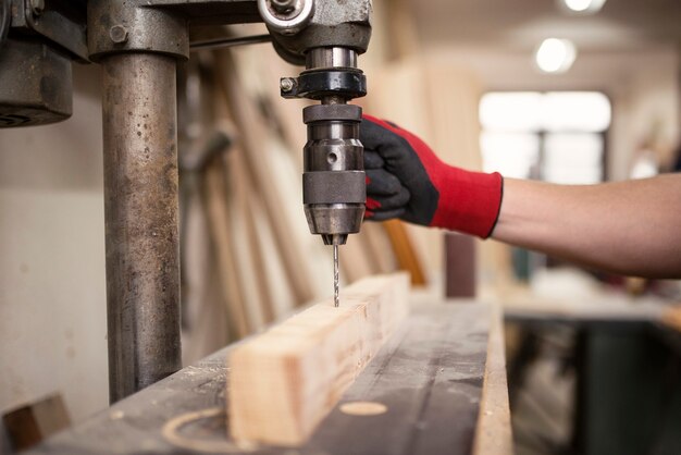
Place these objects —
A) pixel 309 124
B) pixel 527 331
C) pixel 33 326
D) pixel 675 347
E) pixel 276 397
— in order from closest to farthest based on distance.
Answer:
pixel 276 397 → pixel 309 124 → pixel 33 326 → pixel 675 347 → pixel 527 331

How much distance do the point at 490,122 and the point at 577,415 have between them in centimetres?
753

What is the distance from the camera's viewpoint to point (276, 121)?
6.99ft

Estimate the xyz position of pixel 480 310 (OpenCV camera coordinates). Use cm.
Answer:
(30, 18, 144)

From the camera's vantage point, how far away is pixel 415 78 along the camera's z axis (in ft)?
9.77

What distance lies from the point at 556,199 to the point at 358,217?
22.9 inches

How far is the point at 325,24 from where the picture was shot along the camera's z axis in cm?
73

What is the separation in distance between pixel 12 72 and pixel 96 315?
1.87 ft

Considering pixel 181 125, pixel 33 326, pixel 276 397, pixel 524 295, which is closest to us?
pixel 276 397

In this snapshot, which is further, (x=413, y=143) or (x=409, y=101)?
(x=409, y=101)

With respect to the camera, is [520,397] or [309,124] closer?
[309,124]

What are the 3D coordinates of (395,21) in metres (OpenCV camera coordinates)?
(0.41, -1.54, 4.91)

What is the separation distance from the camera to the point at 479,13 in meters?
6.38

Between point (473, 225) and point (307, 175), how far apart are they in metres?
0.58

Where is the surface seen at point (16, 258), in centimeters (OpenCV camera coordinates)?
(-48, 5, 98)

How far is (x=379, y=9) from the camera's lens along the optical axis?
438cm

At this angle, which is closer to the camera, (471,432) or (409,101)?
(471,432)

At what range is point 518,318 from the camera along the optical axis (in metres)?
2.76

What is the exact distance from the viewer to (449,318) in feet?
4.26

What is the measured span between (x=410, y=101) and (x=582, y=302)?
1179 mm

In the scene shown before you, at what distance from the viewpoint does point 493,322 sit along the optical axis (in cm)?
128

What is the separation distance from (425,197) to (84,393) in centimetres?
69

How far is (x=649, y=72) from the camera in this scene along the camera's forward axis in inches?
345
